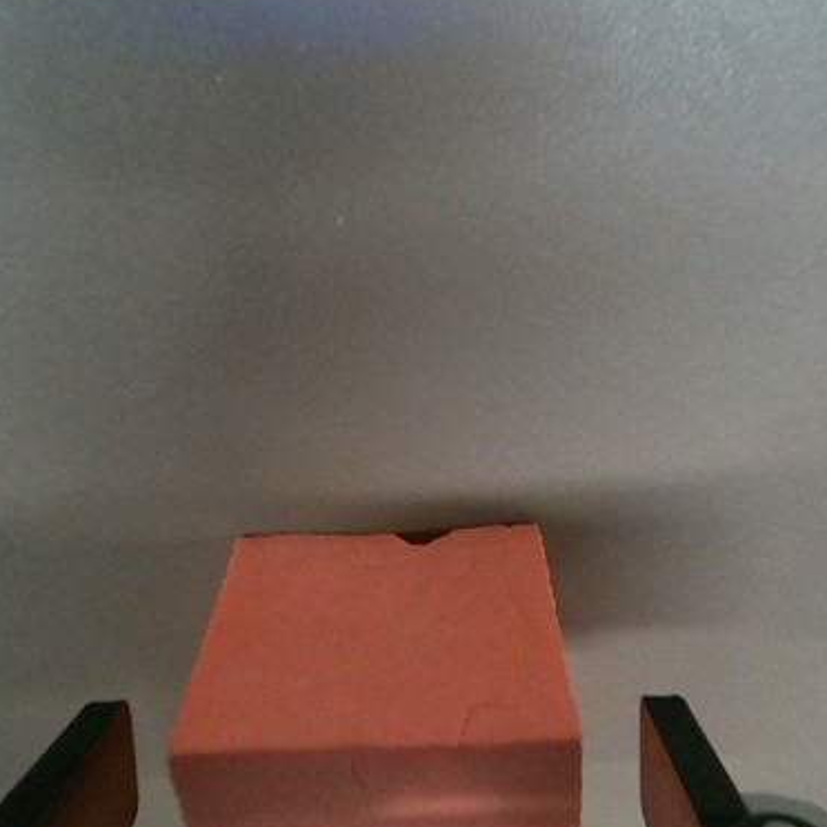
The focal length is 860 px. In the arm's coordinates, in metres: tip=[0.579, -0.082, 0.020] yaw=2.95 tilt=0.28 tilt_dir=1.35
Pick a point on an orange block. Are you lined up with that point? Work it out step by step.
Orange block: pixel (374, 752)
Going straight down, the gripper lands at: (389, 714)
Gap right in the picture: about 0.000 m
Gap up in the picture: about 0.021 m (measured in the arm's xy plane; from this camera angle, the point appears below the landing spot)
Picture right, in the arm's axes = (cos(yaw), sin(yaw)) = (cos(2.95), sin(2.95)) = (-0.982, 0.190)
Picture up, in the arm's axes = (-sin(yaw), cos(yaw)) = (-0.190, -0.982)
Move = gap right * picture right + gap up * picture up = 0.000 * (-0.982, 0.190) + 0.021 * (-0.190, -0.982) = (-0.004, -0.021) m
Goal = tip + move = (0.579, -0.082) + (-0.004, -0.021) = (0.575, -0.103) m
Distance to move = sqrt((-0.004)^2 + (-0.021)^2) = 0.021 m
Lined up (within 0.02 m)? 0.021 >= 0.02, so no
